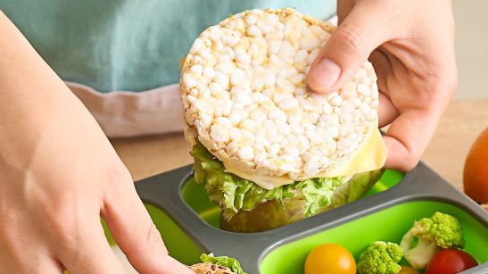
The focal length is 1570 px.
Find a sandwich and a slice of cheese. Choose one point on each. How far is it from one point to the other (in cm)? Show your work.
Sandwich: at (276, 121), depth ≈ 72.2 cm
Slice of cheese: at (341, 170), depth ≈ 73.7 cm
Offset in the image plane ≈ 3.8 cm
Depth offset = 73.7 − 72.2 = 1.5 cm
Distance = √(offset in the image plane² + depth offset²) = √(3.8² + 1.5²) = 4.1 cm
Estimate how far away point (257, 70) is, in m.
0.734
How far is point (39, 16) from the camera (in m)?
0.838
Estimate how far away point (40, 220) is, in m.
0.614
